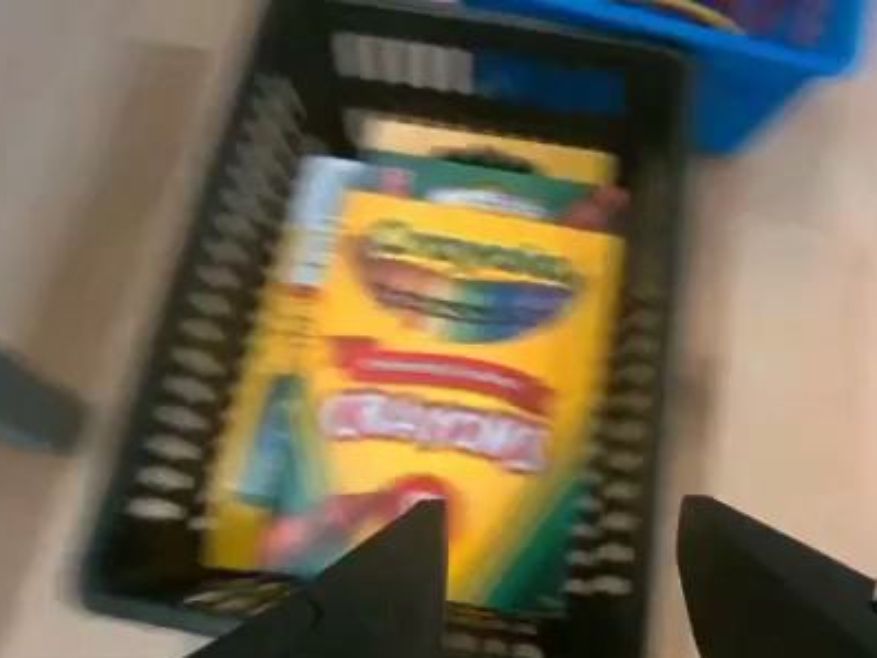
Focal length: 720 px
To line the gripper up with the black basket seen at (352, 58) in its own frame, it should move 5 centimetres to the left and 8 centimetres up.
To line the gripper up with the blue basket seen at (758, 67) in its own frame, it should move 5 centimetres to the right and 7 centimetres up.
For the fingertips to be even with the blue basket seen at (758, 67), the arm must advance 10 centimetres.
